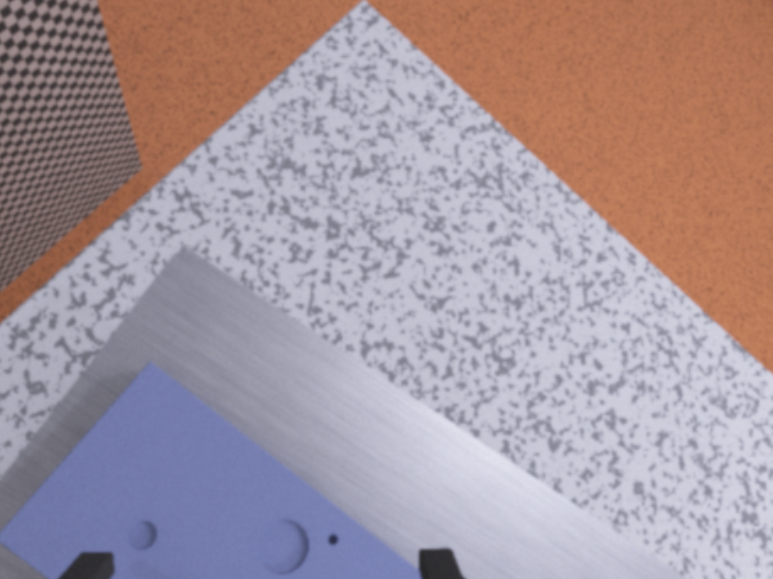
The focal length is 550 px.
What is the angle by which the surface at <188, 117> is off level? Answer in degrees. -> 0 degrees
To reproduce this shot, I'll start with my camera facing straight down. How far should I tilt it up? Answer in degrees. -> 23 degrees
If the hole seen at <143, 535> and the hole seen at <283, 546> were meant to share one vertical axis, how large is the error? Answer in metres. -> 0.07 m
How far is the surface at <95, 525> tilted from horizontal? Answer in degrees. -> 0 degrees
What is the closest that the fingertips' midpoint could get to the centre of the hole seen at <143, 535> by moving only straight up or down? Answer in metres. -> 0.05 m
